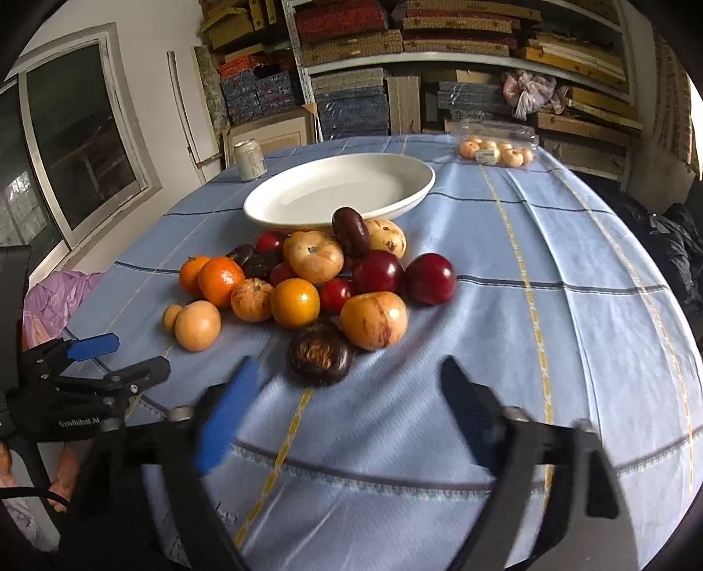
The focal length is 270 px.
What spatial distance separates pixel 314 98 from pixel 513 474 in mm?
1639

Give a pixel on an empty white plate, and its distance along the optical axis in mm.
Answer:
[343,189], 385 mm

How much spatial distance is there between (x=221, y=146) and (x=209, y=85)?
1.528ft

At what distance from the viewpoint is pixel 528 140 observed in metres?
0.34

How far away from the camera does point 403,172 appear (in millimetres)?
377

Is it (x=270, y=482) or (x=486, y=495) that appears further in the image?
(x=270, y=482)

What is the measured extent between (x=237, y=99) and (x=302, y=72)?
529 millimetres

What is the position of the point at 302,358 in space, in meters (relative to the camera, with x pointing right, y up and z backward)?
(-0.028, -0.043, -0.164)

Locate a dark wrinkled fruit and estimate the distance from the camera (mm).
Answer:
[320,355], 164 mm

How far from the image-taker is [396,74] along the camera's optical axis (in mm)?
1093

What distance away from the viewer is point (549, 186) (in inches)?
13.13

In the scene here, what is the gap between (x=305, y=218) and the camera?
0.33 metres

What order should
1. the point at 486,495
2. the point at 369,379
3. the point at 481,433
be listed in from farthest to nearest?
the point at 369,379, the point at 486,495, the point at 481,433

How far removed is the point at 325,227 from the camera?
0.25 meters

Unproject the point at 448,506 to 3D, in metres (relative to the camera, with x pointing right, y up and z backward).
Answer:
(0.052, -0.112, -0.098)

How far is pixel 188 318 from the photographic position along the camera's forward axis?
0.20m

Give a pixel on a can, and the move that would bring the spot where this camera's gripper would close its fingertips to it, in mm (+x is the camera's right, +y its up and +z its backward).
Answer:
[251,158], offset (-213, 324, -390)

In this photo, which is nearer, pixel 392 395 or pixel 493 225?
pixel 392 395

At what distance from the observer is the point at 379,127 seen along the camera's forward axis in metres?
1.27

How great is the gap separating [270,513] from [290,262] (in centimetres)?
18.3
